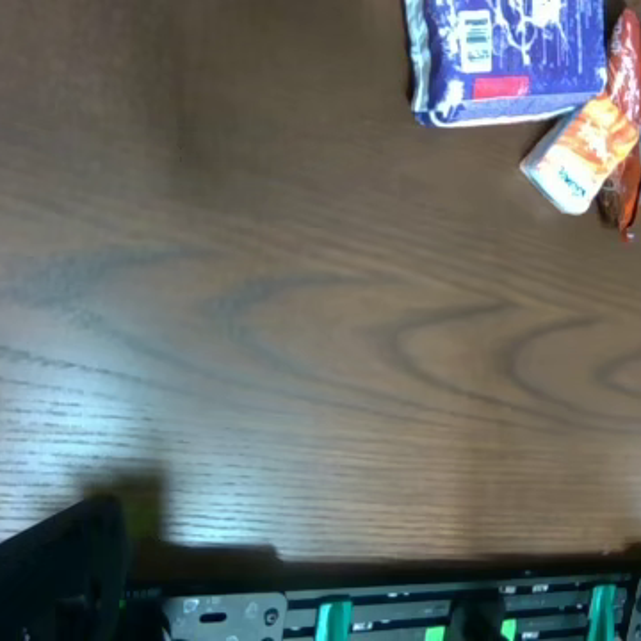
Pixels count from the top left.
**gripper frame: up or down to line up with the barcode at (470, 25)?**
Up

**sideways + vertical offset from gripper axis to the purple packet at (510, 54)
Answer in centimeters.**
6.6 cm to the right, then 6.4 cm up

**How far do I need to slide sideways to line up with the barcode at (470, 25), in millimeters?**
41 mm to the right

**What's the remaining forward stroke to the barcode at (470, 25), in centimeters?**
About 30.9 cm

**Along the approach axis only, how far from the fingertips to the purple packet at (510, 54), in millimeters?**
About 312 mm

